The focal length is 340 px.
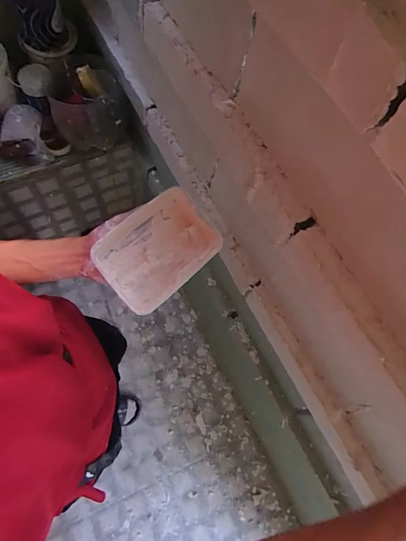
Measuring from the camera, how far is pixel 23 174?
1129 mm

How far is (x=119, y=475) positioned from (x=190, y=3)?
1505 millimetres

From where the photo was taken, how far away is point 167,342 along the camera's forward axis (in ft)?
5.068

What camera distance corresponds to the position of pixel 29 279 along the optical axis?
45.9 cm

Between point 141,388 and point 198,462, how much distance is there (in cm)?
37.7

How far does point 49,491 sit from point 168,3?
0.873 metres

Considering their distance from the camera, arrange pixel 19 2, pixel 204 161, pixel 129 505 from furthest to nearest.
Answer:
pixel 129 505 > pixel 19 2 > pixel 204 161

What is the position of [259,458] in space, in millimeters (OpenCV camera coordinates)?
(240, 790, 1421)

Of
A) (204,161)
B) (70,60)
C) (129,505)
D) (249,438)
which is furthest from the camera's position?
(249,438)

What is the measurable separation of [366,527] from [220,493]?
130.1cm

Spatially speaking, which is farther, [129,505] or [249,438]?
[249,438]

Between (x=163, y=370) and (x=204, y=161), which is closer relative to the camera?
(x=204, y=161)

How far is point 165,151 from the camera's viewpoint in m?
0.981

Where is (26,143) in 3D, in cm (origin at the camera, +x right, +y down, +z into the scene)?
(-58.4, -42.0, 111.3)

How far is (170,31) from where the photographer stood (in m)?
0.694

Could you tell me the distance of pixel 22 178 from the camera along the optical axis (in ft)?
3.722

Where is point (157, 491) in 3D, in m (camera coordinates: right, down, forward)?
(-0.179, 0.869, 1.327)

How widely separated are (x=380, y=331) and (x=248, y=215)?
34.0 centimetres

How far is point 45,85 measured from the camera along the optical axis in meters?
1.104

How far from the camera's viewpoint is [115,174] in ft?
4.399

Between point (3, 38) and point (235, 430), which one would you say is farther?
point (235, 430)

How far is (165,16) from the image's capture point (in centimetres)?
71.1

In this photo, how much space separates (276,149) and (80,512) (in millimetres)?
1431
